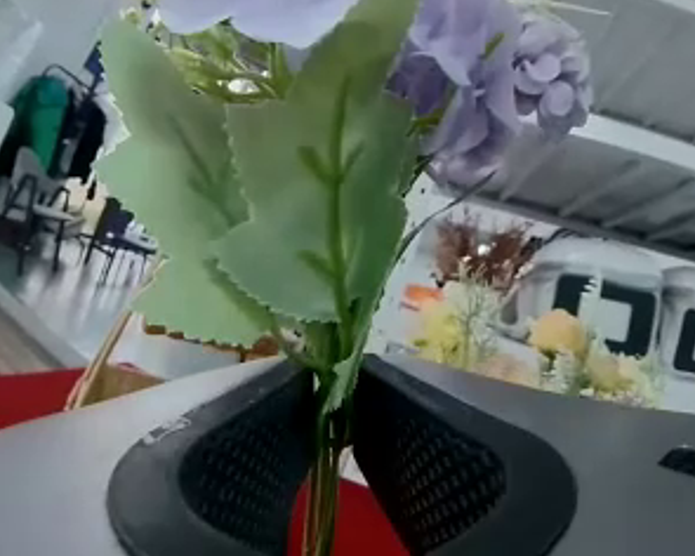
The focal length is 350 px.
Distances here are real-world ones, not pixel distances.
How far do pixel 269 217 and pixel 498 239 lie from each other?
2.419 ft

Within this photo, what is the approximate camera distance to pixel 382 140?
8.0 centimetres

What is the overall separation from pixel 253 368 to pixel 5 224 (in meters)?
3.213

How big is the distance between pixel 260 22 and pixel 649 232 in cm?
138.5

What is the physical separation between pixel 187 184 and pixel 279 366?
5.7 centimetres

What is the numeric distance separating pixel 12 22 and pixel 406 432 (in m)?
3.430

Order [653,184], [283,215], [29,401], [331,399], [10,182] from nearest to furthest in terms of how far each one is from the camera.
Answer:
[283,215]
[331,399]
[29,401]
[653,184]
[10,182]

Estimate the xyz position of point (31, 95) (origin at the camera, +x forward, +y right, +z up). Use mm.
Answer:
(1939, -2500, 1277)

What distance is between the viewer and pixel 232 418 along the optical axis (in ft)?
0.248

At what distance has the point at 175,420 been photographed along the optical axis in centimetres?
7.3

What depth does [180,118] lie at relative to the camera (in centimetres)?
8.2

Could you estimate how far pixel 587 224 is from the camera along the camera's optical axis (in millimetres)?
1071

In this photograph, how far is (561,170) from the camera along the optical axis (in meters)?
0.783

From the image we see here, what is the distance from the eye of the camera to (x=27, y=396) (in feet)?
1.224

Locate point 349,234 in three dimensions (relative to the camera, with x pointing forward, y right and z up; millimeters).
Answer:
(89, 1, 11)

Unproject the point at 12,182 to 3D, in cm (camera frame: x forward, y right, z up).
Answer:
(183.9, -233.1, 51.8)

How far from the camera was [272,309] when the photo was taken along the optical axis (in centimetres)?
9.7

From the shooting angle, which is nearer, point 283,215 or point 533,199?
point 283,215

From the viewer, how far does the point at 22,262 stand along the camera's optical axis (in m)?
2.090

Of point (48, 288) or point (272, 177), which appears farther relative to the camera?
point (48, 288)

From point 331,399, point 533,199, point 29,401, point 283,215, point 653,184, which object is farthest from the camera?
point 533,199

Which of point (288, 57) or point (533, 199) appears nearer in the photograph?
point (288, 57)

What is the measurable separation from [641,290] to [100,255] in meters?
3.955
